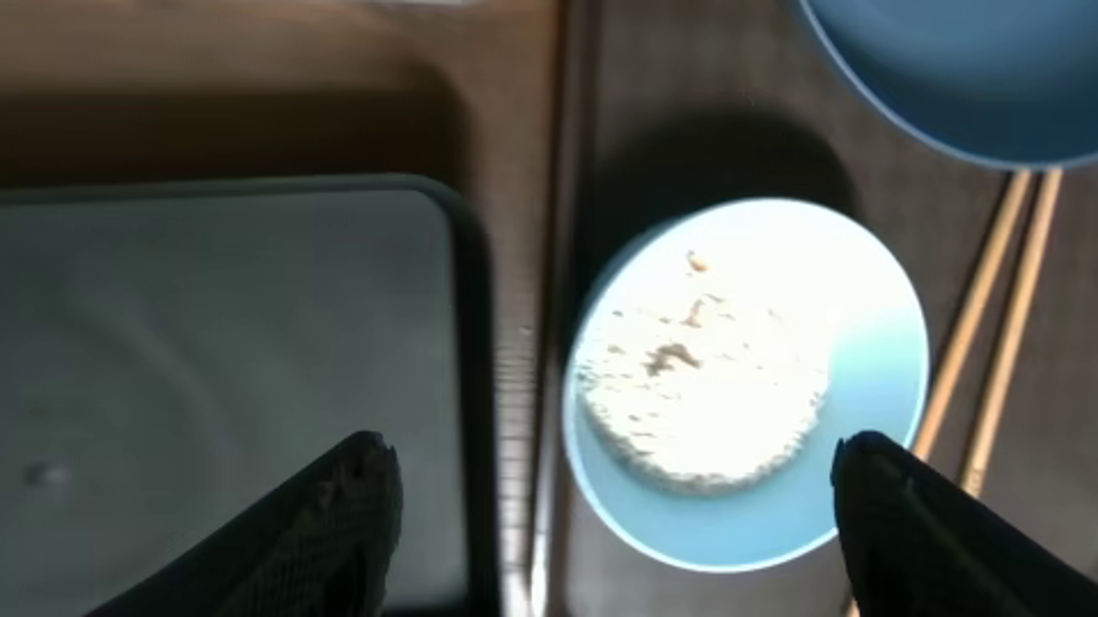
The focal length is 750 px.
- width of the rice at <702, 370> in scene: 7.6 centimeters
